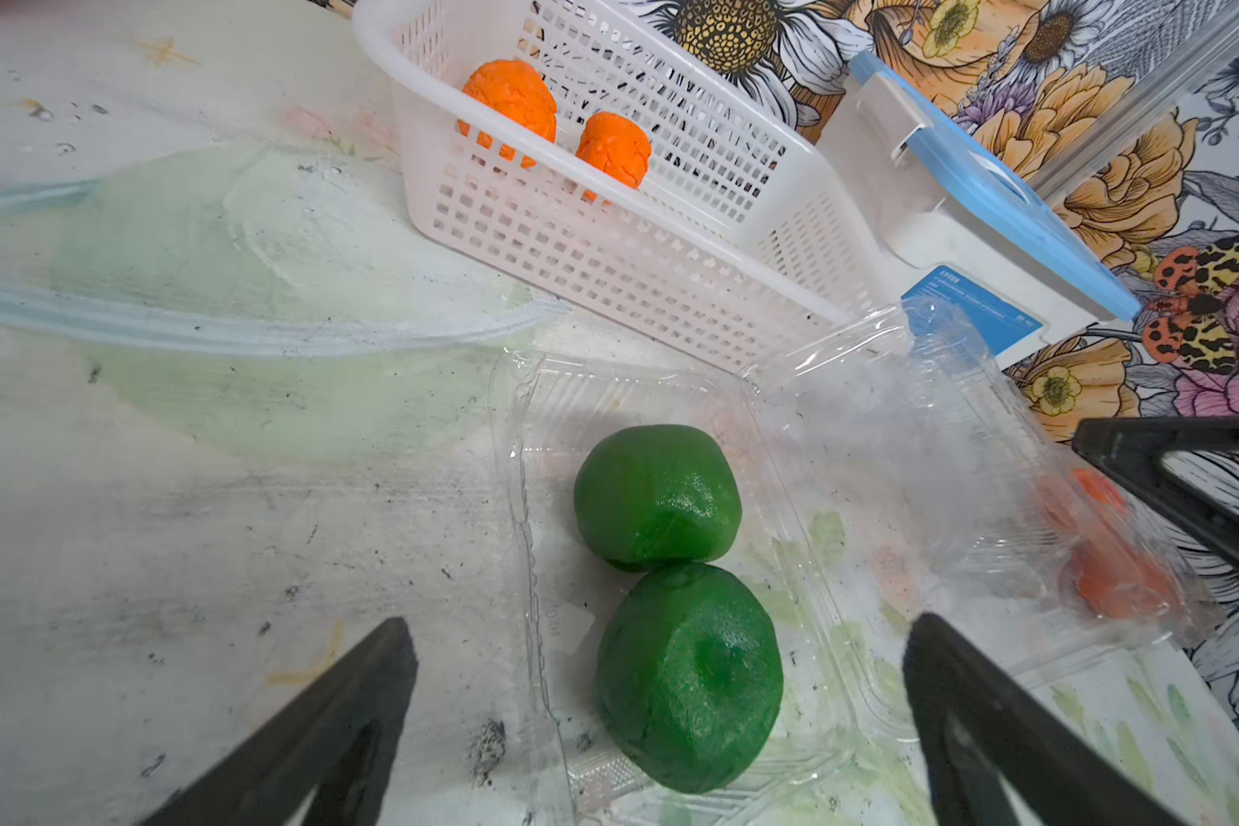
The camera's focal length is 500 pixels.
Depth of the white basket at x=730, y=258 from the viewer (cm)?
26.0

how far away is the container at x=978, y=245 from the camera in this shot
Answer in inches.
16.7

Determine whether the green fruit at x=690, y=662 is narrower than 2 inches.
no

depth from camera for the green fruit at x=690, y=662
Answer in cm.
18.7

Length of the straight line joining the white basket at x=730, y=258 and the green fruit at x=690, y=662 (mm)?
173

